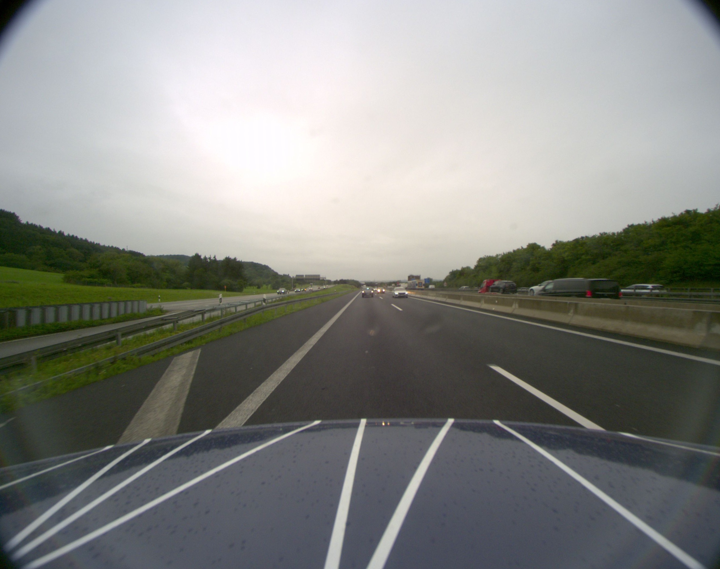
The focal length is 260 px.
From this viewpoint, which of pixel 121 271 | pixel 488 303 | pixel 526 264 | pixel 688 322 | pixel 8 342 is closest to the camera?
pixel 688 322

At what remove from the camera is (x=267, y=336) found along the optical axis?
9378 mm

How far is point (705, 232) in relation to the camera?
3618 cm

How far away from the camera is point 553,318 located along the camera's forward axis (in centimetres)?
977

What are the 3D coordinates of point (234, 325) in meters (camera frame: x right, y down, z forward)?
(-5.26, 1.72, 10.92)

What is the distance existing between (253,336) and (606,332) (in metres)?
11.4

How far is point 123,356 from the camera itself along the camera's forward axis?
20.2 feet

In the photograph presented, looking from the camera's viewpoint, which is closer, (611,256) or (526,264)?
(611,256)

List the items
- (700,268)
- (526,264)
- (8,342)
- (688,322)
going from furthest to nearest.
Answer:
(526,264) > (700,268) > (8,342) > (688,322)

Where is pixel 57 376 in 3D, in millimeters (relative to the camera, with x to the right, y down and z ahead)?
(-5677, 1728, 4921)

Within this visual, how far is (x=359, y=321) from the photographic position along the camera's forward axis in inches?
484

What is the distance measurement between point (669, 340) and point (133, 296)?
50.4m

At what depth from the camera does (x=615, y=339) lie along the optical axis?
7060 mm

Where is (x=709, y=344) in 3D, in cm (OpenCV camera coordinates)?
(731, 125, 525)

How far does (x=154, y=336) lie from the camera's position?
8.99 m

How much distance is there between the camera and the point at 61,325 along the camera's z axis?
11.0 m

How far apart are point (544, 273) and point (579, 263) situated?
7.20 meters

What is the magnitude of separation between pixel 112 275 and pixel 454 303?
69100mm

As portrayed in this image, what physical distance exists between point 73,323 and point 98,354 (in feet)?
24.8

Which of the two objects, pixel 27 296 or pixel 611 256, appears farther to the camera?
pixel 611 256

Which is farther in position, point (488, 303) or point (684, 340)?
point (488, 303)

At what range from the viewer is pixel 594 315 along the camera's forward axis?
8.08 metres

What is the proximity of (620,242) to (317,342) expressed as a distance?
6769cm
